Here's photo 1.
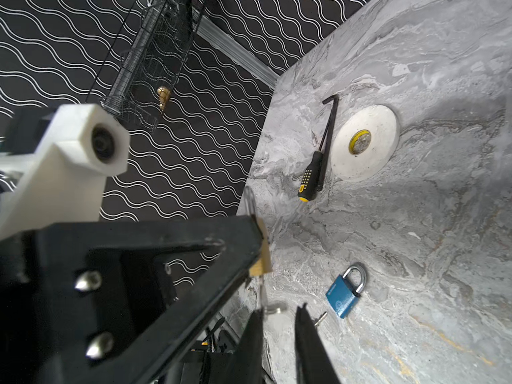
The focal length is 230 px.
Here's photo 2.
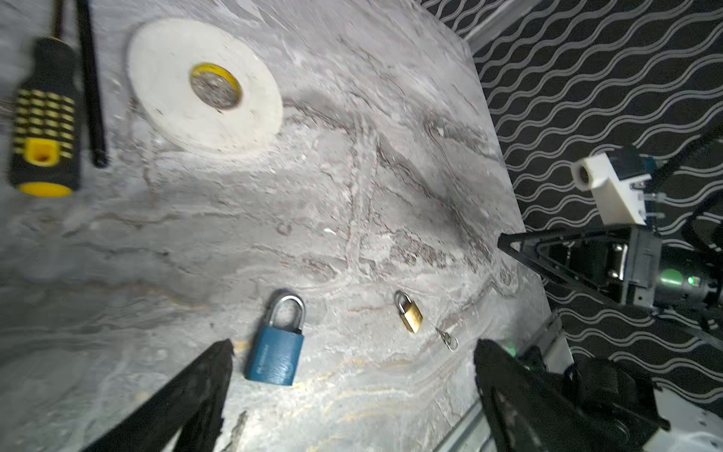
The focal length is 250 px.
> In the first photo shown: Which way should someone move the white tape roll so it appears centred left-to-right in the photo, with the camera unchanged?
left
